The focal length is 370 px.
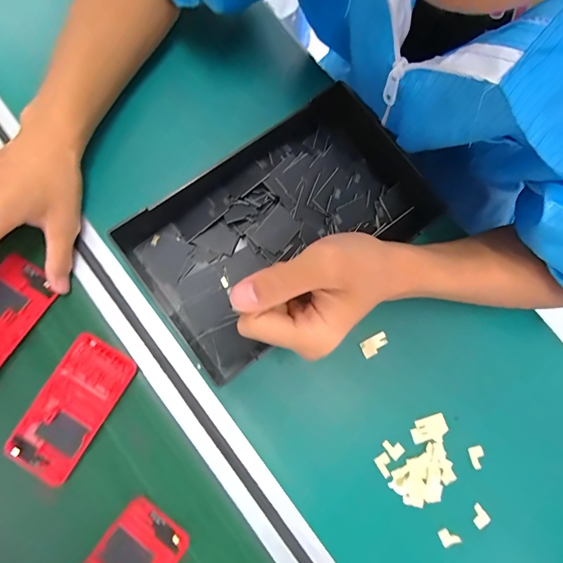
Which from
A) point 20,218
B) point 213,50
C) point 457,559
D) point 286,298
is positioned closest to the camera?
point 286,298

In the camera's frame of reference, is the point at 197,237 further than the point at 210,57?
No

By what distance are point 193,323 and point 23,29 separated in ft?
1.712

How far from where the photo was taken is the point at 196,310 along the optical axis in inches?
13.46

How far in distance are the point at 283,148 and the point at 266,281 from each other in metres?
0.202

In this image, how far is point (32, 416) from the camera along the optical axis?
12.79 inches

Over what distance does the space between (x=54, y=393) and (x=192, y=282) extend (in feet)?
0.510

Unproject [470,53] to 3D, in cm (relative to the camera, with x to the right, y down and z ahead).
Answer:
(10.1, -12.2, 19.8)

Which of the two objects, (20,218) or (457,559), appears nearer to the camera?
(20,218)

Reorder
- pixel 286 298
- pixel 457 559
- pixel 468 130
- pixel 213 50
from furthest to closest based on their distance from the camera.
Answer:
pixel 457 559
pixel 213 50
pixel 468 130
pixel 286 298

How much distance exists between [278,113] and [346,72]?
10.8cm

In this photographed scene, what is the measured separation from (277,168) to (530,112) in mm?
206

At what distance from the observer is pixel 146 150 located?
0.408 metres

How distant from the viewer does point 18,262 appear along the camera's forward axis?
35.2 centimetres

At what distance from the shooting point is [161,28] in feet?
1.279

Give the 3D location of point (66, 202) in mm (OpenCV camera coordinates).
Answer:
(-199, -73, 343)

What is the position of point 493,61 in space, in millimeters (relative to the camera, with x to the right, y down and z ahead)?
(110, -113, 191)

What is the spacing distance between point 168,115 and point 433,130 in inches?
11.41

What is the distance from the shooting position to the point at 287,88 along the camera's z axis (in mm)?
439

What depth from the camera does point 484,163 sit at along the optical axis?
0.329 m

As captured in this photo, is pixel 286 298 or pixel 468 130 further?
pixel 468 130

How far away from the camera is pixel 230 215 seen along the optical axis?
1.140 ft

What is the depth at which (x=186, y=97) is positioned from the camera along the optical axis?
0.429m
